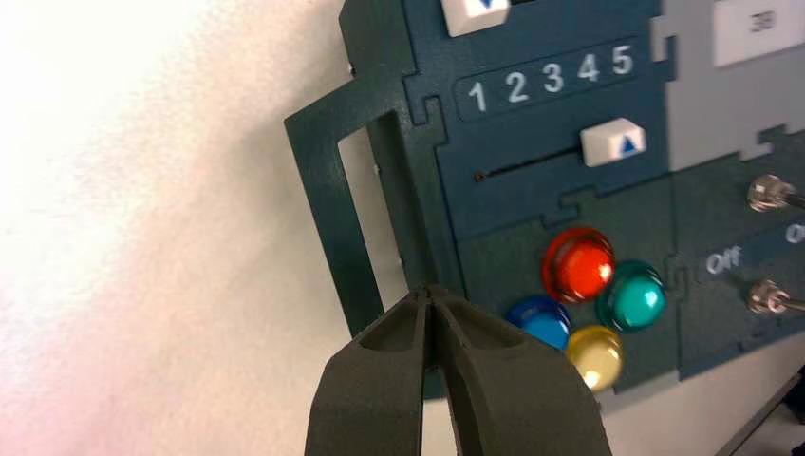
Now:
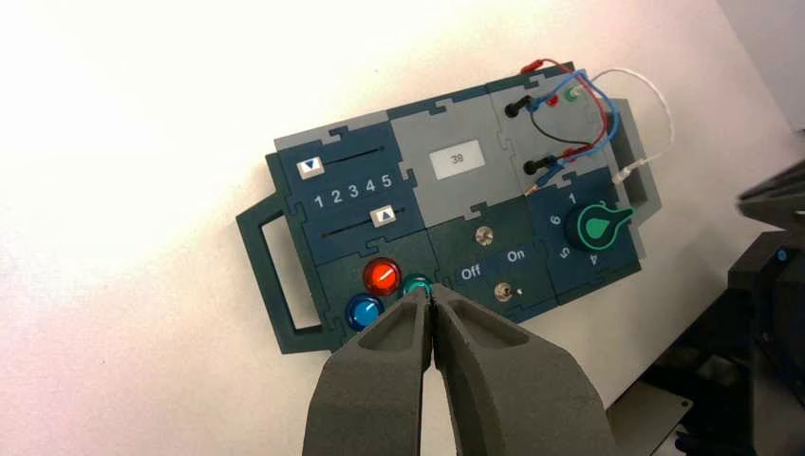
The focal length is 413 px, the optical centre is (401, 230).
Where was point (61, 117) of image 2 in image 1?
out of view
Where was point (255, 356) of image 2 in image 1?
out of view
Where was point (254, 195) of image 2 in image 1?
[148, 300]
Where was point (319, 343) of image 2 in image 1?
out of view
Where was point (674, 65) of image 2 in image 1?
out of view
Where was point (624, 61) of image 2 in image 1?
out of view
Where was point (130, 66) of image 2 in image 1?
out of view
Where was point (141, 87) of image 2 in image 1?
out of view
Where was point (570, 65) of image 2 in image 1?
out of view
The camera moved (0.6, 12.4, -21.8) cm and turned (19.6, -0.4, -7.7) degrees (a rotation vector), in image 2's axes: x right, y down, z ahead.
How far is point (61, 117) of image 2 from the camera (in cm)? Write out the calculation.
Match in image 1: out of view, so can't triangulate
Depth ≈ 37.8 cm
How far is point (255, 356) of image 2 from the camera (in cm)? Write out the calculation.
Match in image 1: out of view, so can't triangulate
Depth ≈ 40.2 cm
